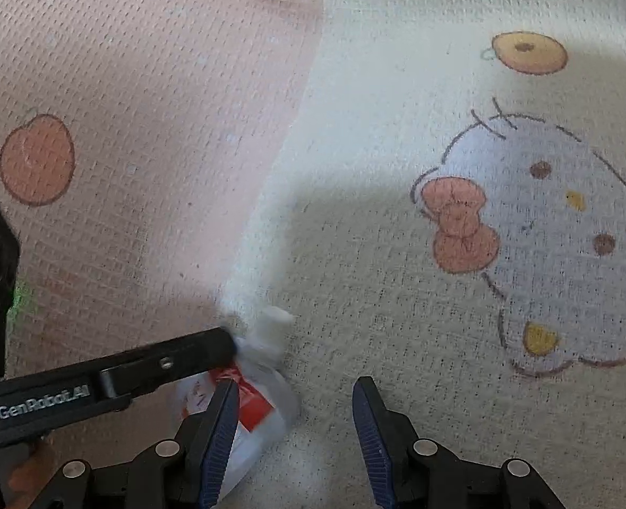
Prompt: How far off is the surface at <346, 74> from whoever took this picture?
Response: Around 22.4 cm.

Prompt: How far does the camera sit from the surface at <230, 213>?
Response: Depth: 21.9 cm.

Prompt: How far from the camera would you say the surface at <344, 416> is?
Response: 12.0 cm.

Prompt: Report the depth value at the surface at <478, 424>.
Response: Approximately 9.1 cm.

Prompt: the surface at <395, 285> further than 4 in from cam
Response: Yes

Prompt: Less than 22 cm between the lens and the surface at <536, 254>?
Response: Yes

